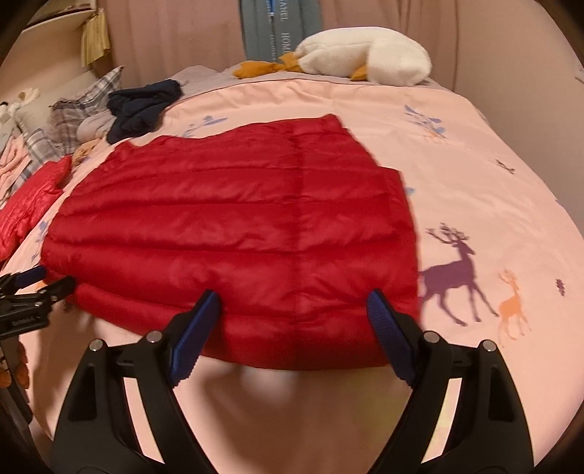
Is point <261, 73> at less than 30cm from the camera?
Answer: No.
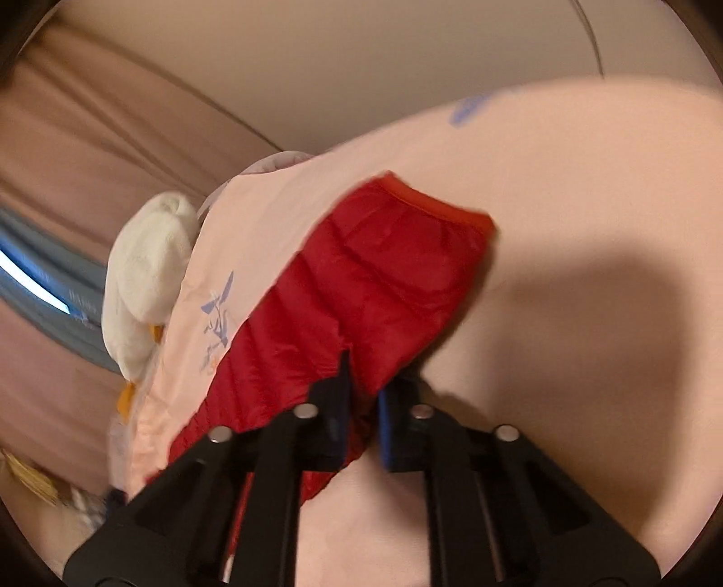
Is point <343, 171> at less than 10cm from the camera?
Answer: No.
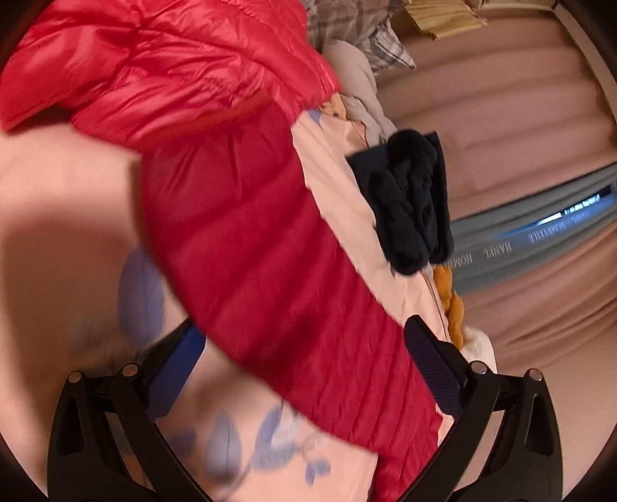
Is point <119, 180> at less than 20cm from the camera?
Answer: Yes.
